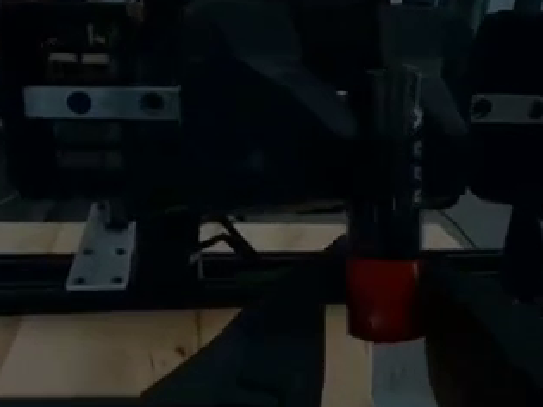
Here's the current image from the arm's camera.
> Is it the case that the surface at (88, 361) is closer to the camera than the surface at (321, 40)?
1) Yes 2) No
2
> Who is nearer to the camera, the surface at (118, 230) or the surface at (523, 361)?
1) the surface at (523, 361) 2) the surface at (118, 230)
1
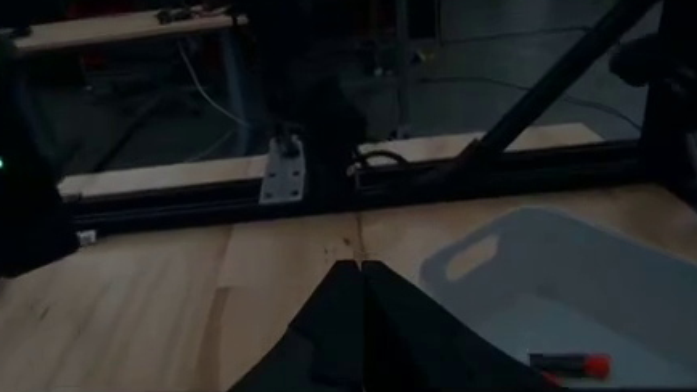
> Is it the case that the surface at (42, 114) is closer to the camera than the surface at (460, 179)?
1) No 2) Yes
1
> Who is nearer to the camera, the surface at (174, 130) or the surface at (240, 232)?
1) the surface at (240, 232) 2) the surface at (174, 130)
1
